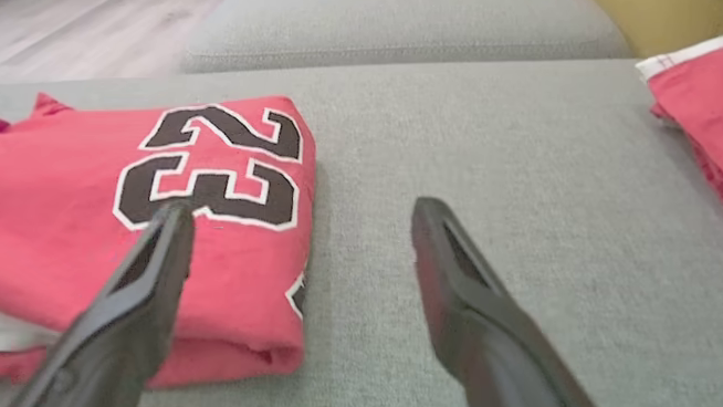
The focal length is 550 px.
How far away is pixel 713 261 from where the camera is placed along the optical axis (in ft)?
0.808

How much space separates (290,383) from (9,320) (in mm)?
109

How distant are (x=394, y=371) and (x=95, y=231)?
13.1 centimetres

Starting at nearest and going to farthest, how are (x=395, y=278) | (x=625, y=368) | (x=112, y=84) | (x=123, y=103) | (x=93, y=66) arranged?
(x=625, y=368)
(x=395, y=278)
(x=123, y=103)
(x=112, y=84)
(x=93, y=66)

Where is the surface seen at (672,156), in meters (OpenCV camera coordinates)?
(0.168, -0.026, 0.315)

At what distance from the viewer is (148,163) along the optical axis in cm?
23.2

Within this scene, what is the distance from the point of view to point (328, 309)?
224 mm

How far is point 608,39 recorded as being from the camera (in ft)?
2.074

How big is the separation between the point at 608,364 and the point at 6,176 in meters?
0.267

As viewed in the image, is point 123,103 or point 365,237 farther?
point 123,103

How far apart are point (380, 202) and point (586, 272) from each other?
0.096 meters

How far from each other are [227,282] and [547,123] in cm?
23.9

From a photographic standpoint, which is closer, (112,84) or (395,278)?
(395,278)

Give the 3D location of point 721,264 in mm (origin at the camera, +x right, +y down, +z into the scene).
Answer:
(149, 25, 245)

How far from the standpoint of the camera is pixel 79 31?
1.906m

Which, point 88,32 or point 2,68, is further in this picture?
point 88,32

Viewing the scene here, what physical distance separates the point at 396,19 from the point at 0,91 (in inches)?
16.86

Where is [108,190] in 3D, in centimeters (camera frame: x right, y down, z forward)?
(-10.9, -0.5, 22.4)

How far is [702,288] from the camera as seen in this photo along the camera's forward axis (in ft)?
0.771

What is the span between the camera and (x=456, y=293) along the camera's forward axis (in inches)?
3.42

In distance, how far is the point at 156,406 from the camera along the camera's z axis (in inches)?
7.54

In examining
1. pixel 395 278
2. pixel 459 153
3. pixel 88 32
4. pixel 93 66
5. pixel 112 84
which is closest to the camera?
pixel 395 278

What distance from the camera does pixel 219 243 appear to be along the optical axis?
200 mm
